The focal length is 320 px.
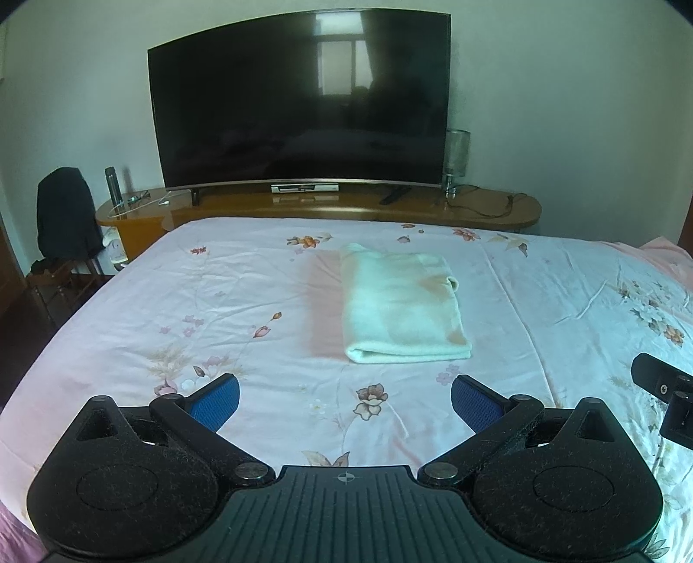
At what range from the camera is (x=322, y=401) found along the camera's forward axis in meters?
0.382

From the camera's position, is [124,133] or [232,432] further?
[124,133]

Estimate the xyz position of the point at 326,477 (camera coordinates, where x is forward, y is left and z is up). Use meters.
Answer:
(0.060, 0.004, -0.037)

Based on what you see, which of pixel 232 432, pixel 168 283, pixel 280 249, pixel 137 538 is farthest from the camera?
pixel 280 249

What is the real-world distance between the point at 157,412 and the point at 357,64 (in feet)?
3.955

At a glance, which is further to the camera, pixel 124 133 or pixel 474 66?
pixel 124 133

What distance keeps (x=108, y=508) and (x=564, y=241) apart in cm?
101.7

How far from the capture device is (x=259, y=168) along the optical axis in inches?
47.19

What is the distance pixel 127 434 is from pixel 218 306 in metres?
0.490

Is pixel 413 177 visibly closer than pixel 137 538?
No

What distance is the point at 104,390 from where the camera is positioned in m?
0.357

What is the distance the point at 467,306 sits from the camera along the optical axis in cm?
53.0

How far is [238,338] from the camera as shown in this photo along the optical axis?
0.466 m

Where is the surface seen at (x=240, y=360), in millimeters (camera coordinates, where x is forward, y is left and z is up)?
(430, 148, -86)

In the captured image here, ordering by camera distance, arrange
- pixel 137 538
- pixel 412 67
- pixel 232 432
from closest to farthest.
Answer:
1. pixel 137 538
2. pixel 232 432
3. pixel 412 67

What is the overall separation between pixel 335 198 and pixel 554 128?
1.103 m

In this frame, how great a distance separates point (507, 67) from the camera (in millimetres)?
1015

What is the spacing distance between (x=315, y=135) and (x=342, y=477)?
1236 millimetres

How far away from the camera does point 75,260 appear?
1.649 m

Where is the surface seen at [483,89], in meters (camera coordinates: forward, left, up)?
(1.103, -0.601, 0.919)

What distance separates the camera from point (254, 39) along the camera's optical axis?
870 millimetres

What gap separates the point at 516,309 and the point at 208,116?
1.266 meters

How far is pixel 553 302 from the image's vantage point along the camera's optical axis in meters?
0.541
